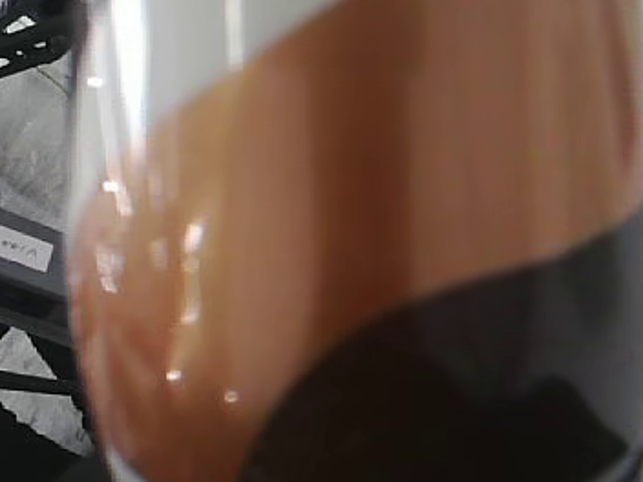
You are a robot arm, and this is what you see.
The camera is separated from the spot at 158,466 by 71 mm.
The camera is separated from the spot at 548,225 by 61 mm.
The camera is separated from the spot at 176,188 by 62 mm.
The camera is separated from the spot at 492,303 by 61 mm.
The camera is separated from the spot at 472,271 by 60 mm.
